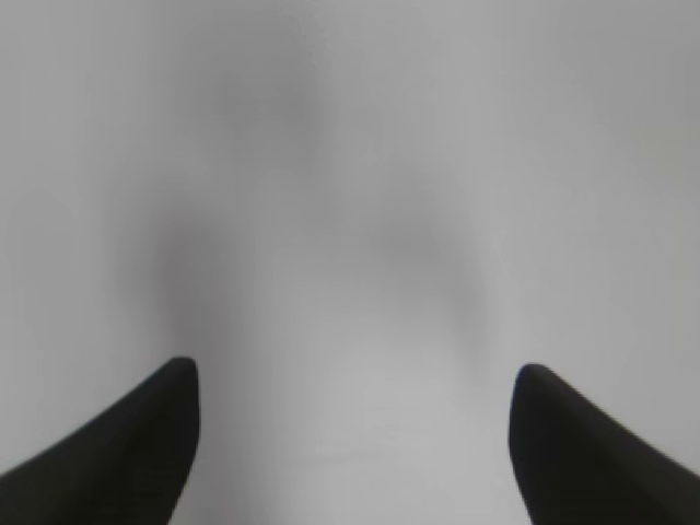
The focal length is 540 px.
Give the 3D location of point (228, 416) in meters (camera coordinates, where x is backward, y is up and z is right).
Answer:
(-0.242, -0.077, -0.055)

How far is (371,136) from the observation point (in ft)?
0.815

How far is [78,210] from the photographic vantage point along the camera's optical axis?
0.255 metres

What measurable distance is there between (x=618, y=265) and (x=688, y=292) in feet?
0.102

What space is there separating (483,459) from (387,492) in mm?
44

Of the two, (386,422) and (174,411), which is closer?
(174,411)

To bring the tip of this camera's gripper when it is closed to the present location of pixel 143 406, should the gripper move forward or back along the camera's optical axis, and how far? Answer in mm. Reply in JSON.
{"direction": "back", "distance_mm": 26}

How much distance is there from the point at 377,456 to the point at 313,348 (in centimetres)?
5.5

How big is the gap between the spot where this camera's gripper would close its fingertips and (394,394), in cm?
12.4

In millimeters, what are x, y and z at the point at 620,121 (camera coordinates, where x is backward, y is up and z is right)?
(-242, 55, 120)

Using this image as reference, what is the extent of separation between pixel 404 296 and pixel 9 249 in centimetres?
18.6

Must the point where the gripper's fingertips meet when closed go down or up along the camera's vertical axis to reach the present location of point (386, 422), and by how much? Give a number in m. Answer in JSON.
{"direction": "down", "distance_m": 0.047}

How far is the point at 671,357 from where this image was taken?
23.2 centimetres

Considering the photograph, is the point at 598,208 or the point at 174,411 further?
the point at 598,208

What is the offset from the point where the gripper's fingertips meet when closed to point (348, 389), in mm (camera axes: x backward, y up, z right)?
(-119, -33, -3)

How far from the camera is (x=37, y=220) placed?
0.838 feet

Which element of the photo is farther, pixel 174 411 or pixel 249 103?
pixel 249 103

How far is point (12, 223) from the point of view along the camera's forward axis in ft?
0.840

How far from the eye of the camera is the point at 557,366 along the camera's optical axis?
235 mm

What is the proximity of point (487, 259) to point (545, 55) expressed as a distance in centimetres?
9.7

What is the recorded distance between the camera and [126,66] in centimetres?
25.9

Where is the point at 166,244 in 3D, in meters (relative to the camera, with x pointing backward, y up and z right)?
(-0.251, 0.000, -0.085)

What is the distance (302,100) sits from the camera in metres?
0.252

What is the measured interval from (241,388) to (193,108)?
0.433 ft

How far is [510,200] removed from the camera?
242 mm
